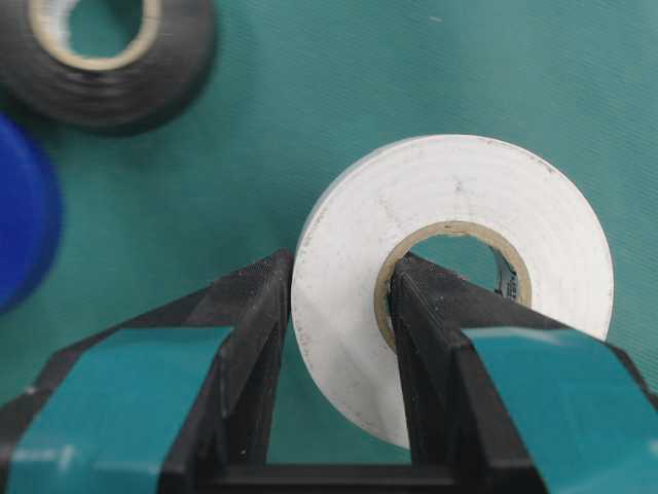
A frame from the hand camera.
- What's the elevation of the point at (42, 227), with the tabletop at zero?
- about 0.7 in
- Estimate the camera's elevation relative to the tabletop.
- about 8.6 in
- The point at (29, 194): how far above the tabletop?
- about 0.7 in
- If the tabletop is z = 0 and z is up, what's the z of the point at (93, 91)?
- about 0.7 in
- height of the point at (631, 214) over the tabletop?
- about 0.0 in
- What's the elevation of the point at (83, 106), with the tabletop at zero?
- about 0.7 in
